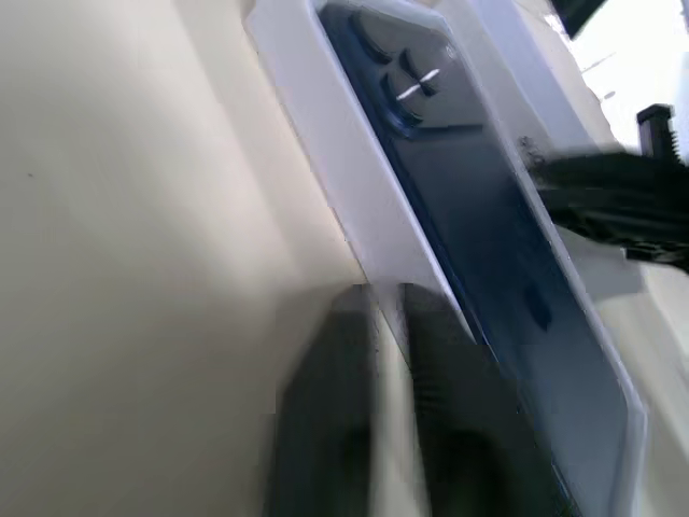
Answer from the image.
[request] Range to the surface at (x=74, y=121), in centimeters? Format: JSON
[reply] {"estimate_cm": 8.0}
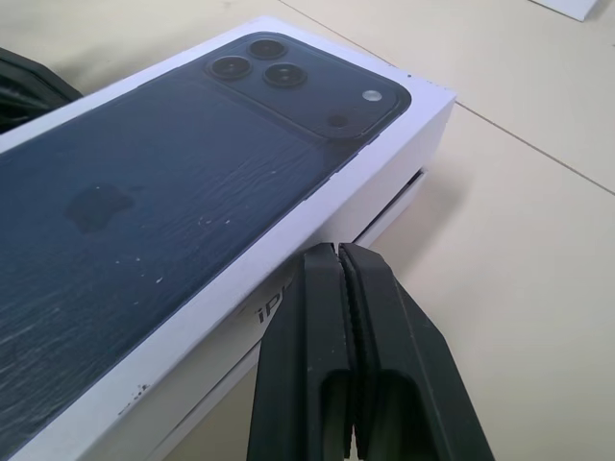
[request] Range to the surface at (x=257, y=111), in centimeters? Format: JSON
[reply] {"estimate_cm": 12.1}
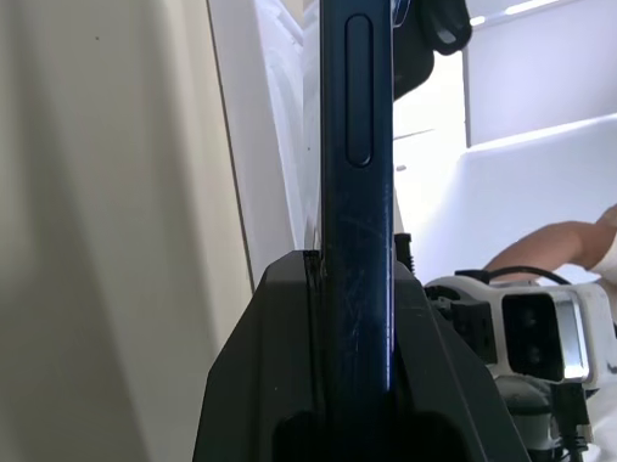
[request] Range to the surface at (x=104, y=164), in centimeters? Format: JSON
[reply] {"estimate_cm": 12.5}
